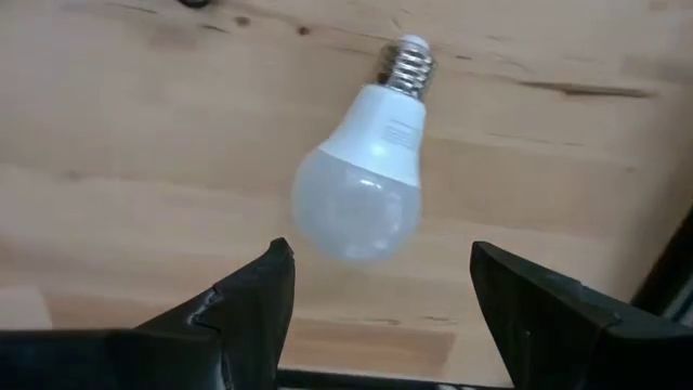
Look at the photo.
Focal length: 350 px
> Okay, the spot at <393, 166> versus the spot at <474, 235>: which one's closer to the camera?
the spot at <393, 166>
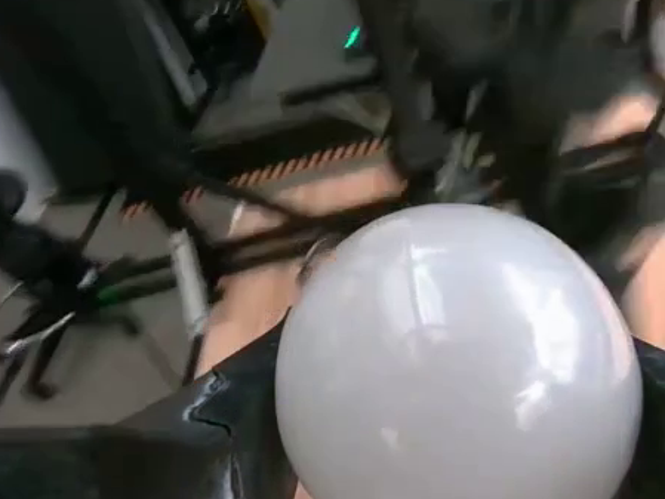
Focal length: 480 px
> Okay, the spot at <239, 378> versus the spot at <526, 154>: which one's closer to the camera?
the spot at <239, 378>
